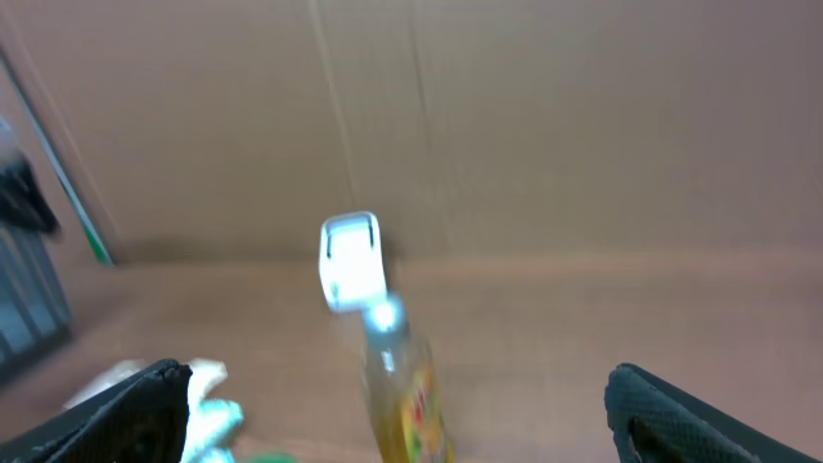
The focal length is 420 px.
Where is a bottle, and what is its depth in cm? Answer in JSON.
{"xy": [399, 374], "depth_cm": 28.1}
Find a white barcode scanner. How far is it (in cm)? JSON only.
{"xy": [352, 277], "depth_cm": 58.4}
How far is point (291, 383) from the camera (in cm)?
47.5
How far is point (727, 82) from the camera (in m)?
0.49
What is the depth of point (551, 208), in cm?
61.5
